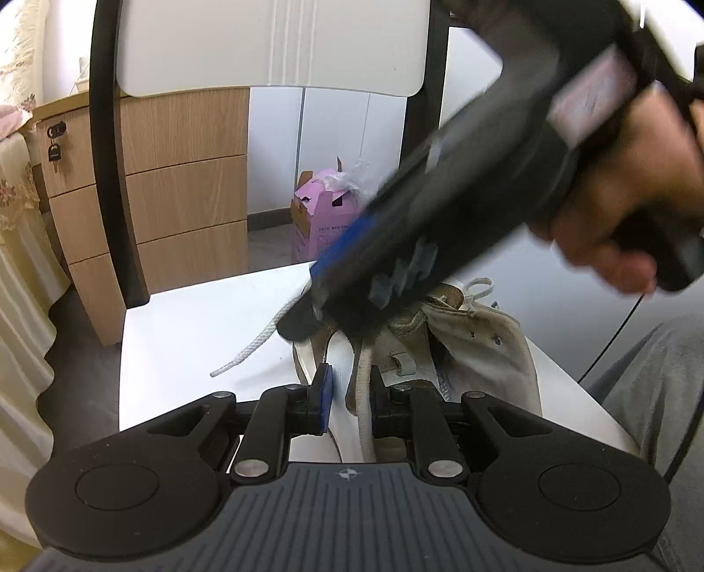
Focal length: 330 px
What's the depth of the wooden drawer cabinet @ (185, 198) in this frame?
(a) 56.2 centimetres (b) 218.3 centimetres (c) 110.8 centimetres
a

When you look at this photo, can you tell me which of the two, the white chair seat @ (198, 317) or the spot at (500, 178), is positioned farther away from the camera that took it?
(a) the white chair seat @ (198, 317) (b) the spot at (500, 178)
a

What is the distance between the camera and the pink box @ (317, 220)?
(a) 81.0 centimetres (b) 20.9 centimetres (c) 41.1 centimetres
a

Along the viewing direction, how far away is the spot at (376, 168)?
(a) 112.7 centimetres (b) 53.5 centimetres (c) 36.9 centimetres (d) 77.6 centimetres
d

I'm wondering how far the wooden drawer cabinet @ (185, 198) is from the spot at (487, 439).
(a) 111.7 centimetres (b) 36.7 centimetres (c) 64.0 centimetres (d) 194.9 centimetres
c

